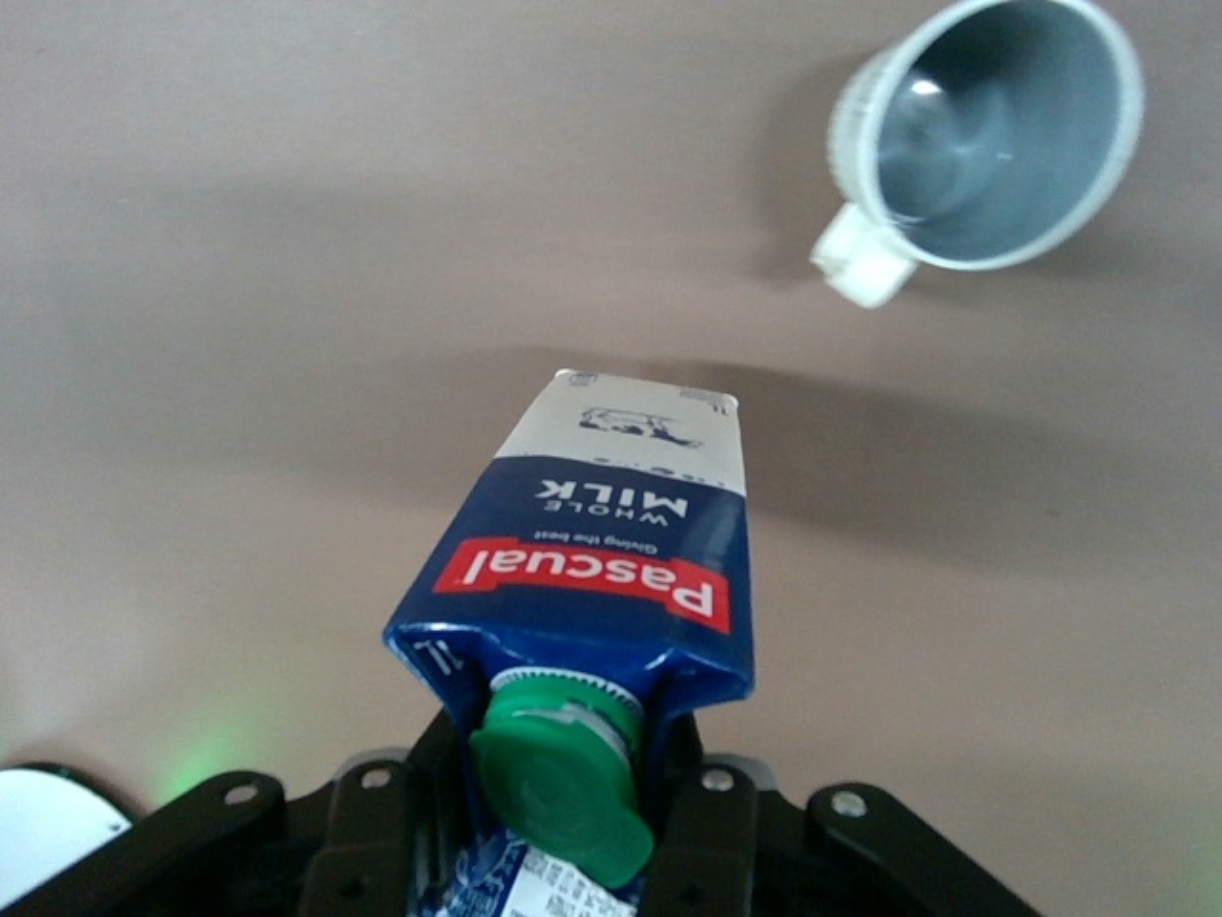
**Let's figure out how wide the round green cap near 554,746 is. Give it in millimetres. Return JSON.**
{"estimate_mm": 28}

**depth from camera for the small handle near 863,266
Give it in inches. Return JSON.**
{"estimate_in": 10.4}

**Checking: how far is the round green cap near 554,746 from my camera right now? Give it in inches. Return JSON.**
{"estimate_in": 4.7}

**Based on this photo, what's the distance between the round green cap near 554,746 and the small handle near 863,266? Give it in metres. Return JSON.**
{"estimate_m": 0.212}

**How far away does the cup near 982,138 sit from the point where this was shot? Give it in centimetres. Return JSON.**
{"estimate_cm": 31.6}

